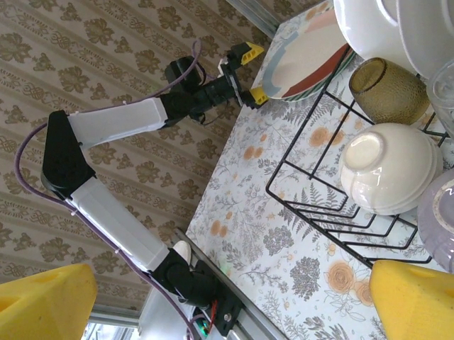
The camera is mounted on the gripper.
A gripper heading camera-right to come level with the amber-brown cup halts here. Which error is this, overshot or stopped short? stopped short
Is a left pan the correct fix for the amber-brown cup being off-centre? no
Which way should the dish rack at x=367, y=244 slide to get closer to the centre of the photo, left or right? left
